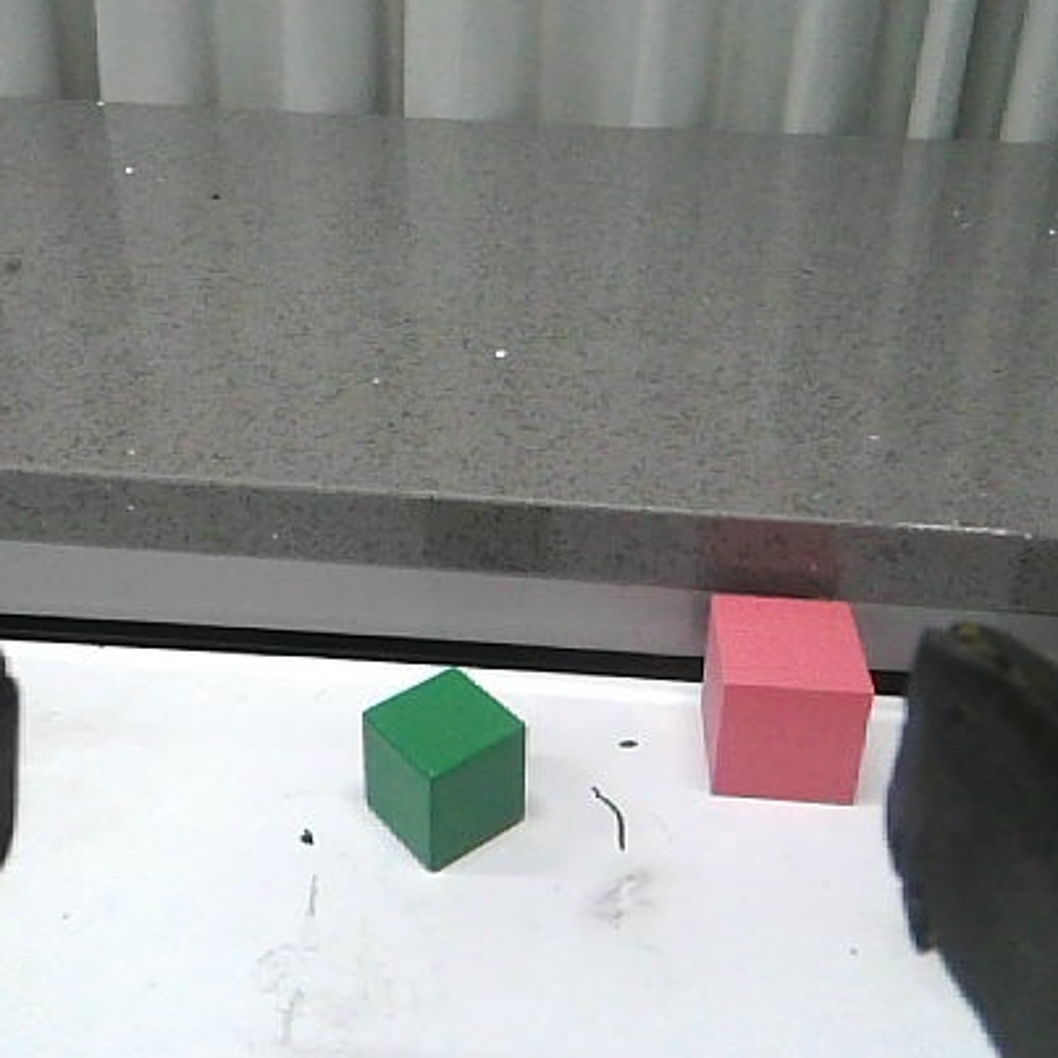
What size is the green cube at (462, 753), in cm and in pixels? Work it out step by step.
True size ≈ 7.2 cm
Edge pixels: (373, 807), (520, 719)
Size in pixels = sqrt((520 - 373)^2 + (807 - 719)^2) = 171 px
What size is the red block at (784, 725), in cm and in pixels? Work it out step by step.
True size ≈ 8.2 cm
Edge pixels: (779, 796), (795, 600)
Size in pixels = sqrt((795 - 779)^2 + (796 - 600)^2) = 197 px
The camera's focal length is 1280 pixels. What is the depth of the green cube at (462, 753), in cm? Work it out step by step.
Depth = focal length * true size / size in pixels = 1280 * 7.2 / 171 = 53.9 cm
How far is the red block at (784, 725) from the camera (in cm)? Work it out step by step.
Depth = focal length * true size / size in pixels = 1280 * 8.2 / 197 = 53.3 cm
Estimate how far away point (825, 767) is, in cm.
53.5
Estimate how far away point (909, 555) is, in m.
0.567
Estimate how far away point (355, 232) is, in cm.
87.8
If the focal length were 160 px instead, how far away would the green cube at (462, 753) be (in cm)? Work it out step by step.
Depth = focal length * true size / size in pixels = 160 * 7.2 / 171 = 6.7 cm
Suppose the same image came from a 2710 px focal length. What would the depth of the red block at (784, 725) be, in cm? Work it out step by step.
Depth = focal length * true size / size in pixels = 2710 * 8.2 / 197 = 112.8 cm
